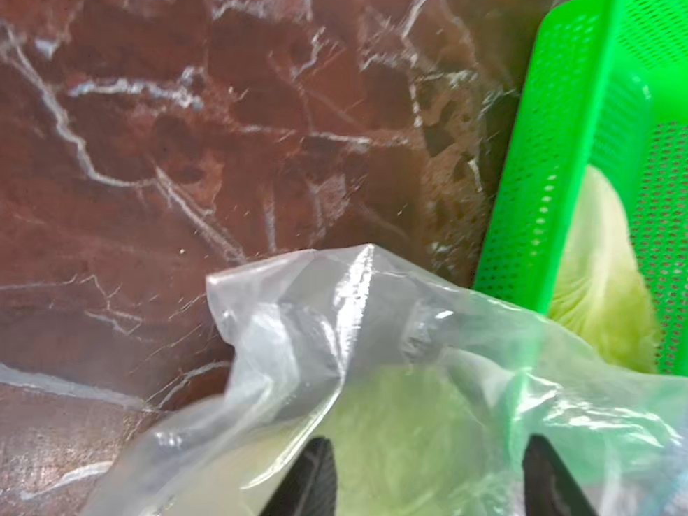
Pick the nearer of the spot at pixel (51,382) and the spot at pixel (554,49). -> spot at pixel (51,382)
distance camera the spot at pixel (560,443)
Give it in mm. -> 220
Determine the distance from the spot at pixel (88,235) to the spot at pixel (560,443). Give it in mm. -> 244
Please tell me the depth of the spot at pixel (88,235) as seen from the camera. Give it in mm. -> 253
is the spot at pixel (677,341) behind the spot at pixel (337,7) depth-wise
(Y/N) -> Y
